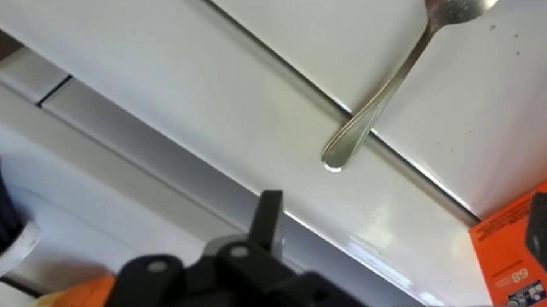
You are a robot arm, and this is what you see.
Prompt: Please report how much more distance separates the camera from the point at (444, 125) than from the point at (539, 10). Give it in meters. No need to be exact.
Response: 0.05 m

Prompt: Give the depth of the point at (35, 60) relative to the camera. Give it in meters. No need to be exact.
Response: 0.36 m

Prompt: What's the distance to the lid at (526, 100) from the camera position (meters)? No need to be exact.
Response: 0.25 m

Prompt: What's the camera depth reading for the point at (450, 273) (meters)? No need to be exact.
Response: 0.34 m

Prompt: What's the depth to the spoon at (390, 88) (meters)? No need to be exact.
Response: 0.26 m

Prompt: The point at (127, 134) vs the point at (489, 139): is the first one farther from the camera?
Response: yes

